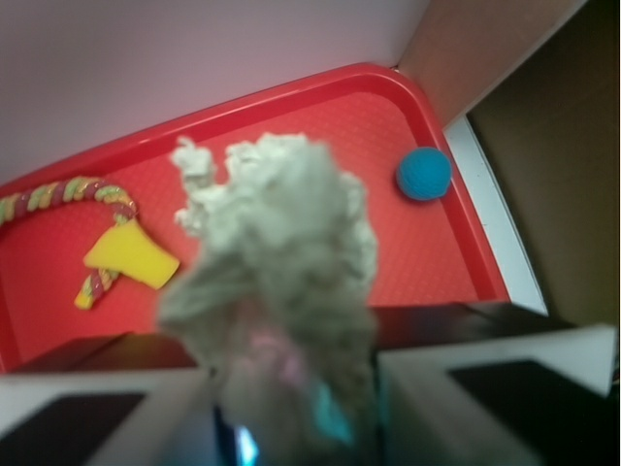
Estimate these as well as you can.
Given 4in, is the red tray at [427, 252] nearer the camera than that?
Nope

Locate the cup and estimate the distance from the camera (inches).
Cup not visible

